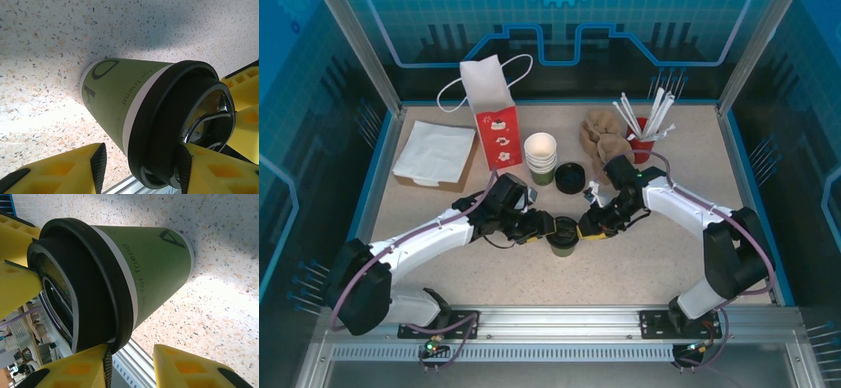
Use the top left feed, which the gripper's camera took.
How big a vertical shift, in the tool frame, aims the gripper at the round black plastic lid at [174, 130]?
1.8 centimetres up relative to the gripper axis.
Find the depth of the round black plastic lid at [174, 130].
Maybe 8.2 centimetres.
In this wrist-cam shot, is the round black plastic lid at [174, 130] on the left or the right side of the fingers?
It's right for the round black plastic lid at [174, 130].
